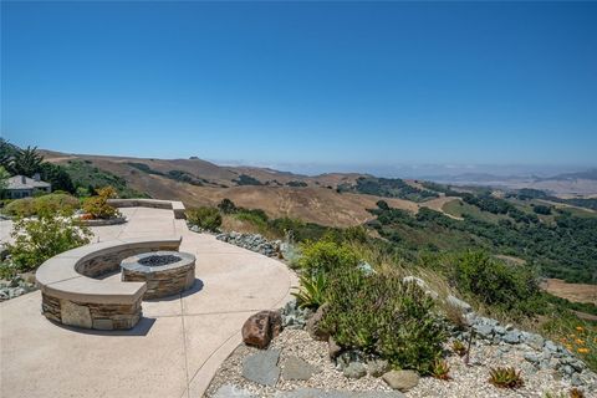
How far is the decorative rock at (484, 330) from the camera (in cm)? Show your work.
Edges: (473, 327), (493, 327)
Real size ~ 25.8 cm
Apparent size = 493 - 473 = 20 px
Focal length ~ 360 px
Distance = focal length * real size / apparent size = 360 * 25.8 / 20 = 464.4 cm
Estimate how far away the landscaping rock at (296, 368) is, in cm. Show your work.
Edges: (282, 369), (314, 369)
Real size ~ 35.1 cm
Apparent size = 314 - 282 = 32 px
Distance = focal length * real size / apparent size = 360 * 35.1 / 32 = 394.9 cm
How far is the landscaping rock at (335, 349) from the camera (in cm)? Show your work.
Edges: (332, 336), (333, 359)
Real size ~ 26.4 cm
Apparent size = sqrt((333 - 332)**2 + (359 - 336)**2) = 23 px
Distance = focal length * real size / apparent size = 360 * 26.4 / 23 = 413.2 cm
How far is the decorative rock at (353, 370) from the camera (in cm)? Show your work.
Edges: (342, 370), (366, 370)
Real size ~ 25.8 cm
Apparent size = 366 - 342 = 24 px
Distance = focal length * real size / apparent size = 360 * 25.8 / 24 = 387.0 cm
